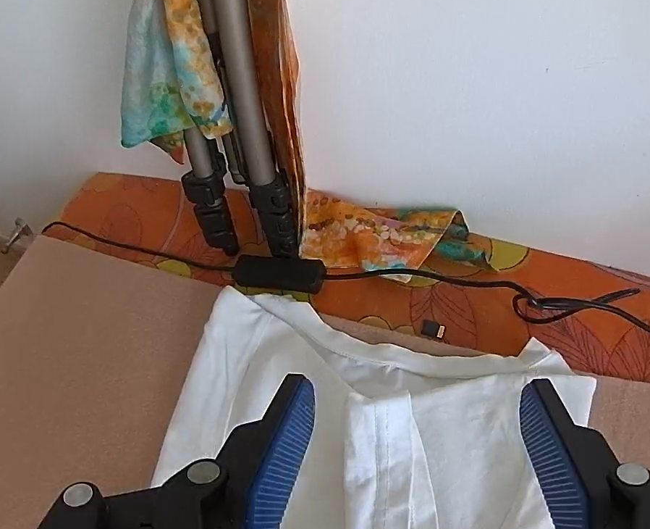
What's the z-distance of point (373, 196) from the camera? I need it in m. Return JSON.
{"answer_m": 0.332}
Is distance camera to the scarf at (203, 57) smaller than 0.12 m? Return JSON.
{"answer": false}
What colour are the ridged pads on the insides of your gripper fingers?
The ridged pads are blue.
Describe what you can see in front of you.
Your two gripper fingers are over a white piece of fabric lying on a brown surface, with a black cable, an orange patterned cloth, tripod-like legs and colourful hanging fabric behind it against a white wall.
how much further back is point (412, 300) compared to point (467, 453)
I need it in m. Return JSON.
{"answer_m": 0.075}
